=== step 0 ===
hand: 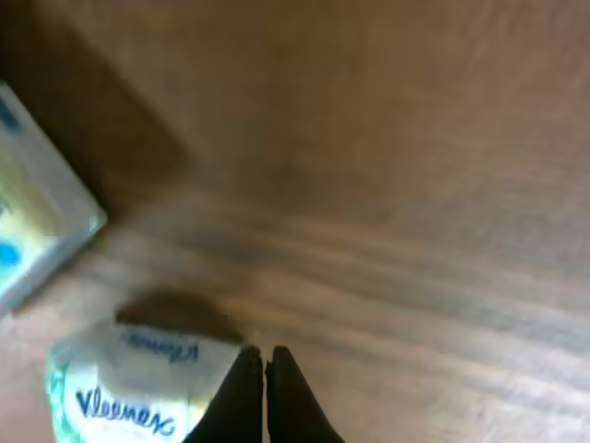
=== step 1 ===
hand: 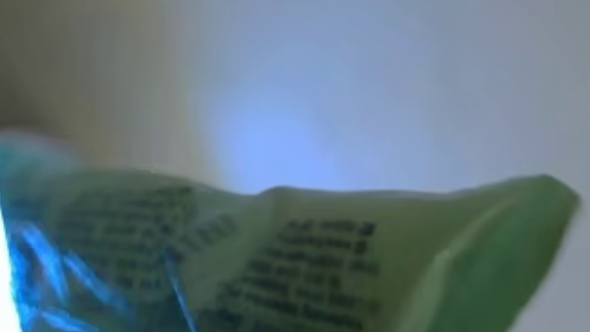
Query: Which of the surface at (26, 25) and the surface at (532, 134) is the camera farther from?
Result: The surface at (26, 25).
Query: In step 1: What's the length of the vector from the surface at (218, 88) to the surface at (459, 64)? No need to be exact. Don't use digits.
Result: Eight centimetres.
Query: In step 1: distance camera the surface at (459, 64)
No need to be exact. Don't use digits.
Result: Eighteen centimetres.
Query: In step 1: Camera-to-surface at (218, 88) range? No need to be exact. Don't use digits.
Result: Twenty-one centimetres.
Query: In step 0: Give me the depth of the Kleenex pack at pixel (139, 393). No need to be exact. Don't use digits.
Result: Ten centimetres.
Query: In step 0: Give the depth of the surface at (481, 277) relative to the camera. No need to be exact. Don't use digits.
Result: Ten centimetres.
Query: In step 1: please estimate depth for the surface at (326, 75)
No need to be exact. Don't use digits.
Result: Twenty centimetres.
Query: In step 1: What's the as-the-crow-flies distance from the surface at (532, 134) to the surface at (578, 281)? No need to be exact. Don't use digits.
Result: Five centimetres.
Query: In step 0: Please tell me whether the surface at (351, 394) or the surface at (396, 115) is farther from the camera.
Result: The surface at (351, 394).
